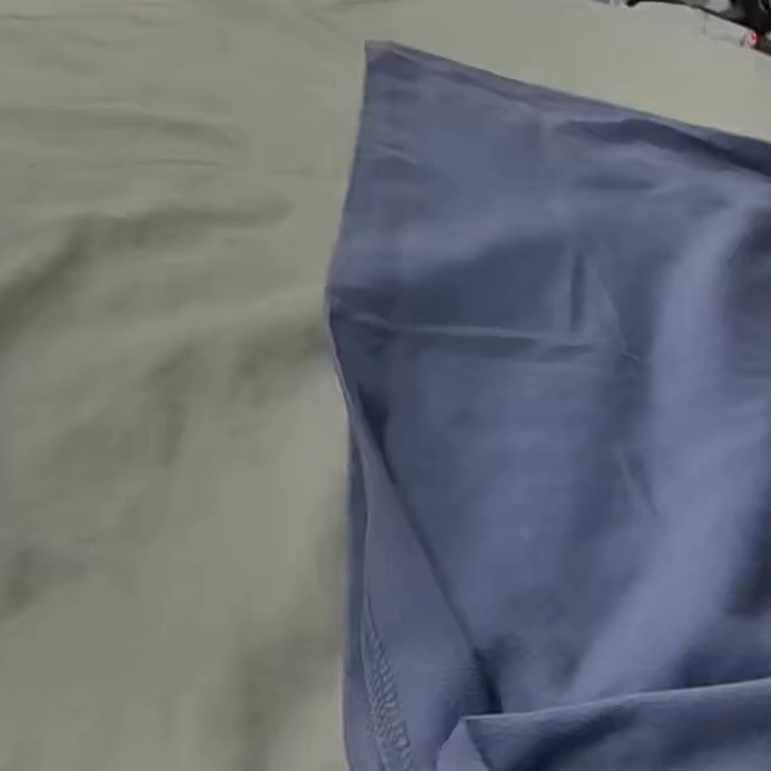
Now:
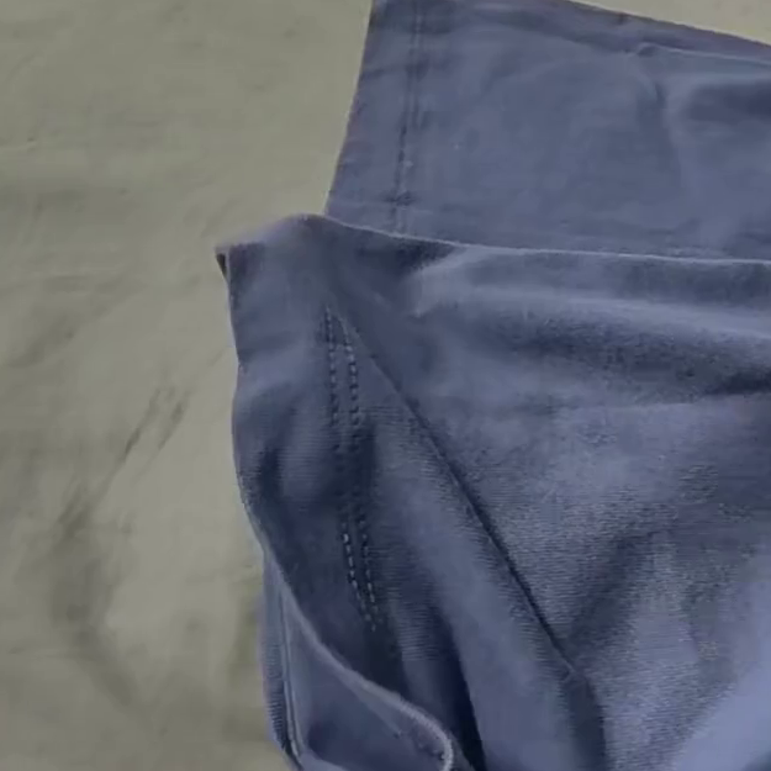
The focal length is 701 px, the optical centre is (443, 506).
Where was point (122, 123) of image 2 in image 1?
[216, 101]
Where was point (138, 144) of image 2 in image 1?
[232, 112]
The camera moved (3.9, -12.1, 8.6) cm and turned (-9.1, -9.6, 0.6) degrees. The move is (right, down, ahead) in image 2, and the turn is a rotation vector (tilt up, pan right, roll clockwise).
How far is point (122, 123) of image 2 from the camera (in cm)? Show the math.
In image 1: (216, 101)
Lens distortion: too large to triangulate
Estimated depth ≈ 19.5 cm
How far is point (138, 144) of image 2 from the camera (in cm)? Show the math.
In image 1: (232, 112)
Lens distortion: too large to triangulate
Estimated depth ≈ 18.8 cm
